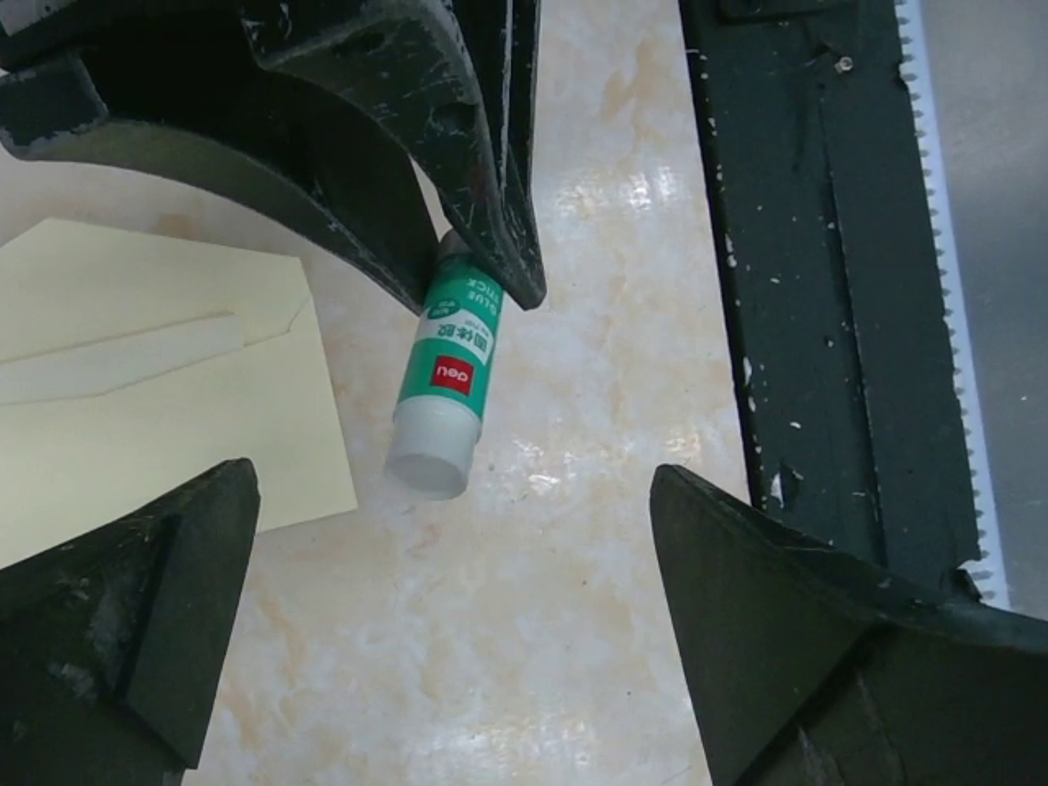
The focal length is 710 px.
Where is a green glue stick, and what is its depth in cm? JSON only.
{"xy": [439, 413], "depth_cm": 14.4}
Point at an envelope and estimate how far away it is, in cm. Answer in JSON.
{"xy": [107, 364], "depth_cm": 34.4}
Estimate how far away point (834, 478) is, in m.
0.373
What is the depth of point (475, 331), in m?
0.161
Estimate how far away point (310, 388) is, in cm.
35.3
